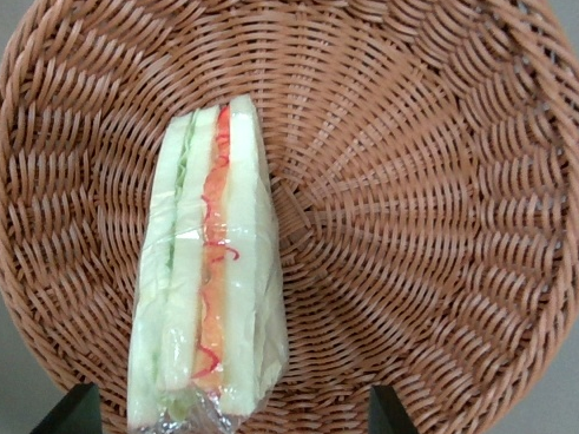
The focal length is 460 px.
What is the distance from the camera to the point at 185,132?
219 millimetres

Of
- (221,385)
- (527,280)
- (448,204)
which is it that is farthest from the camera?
(448,204)

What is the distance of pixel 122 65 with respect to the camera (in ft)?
0.785

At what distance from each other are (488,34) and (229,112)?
118mm

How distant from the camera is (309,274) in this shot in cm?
26.0

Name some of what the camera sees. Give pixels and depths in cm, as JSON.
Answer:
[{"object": "round reddish-brown wicker basket", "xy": [434, 192], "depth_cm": 24.5}]

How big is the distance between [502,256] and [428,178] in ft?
0.178

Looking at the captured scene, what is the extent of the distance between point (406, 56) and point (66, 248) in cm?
21.0

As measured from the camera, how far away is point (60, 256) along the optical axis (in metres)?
0.251

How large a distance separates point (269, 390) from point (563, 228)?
0.478 feet

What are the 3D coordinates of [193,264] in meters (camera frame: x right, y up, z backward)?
(-0.038, -0.019, -0.178)

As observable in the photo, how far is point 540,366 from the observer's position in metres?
0.212

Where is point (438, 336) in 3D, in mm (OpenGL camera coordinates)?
(84, -68, -258)

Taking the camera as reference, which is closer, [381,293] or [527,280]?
[527,280]

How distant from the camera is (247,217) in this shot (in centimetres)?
19.0

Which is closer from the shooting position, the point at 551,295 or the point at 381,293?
the point at 551,295

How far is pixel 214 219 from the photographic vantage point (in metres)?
0.188

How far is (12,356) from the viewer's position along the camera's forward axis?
0.983 feet
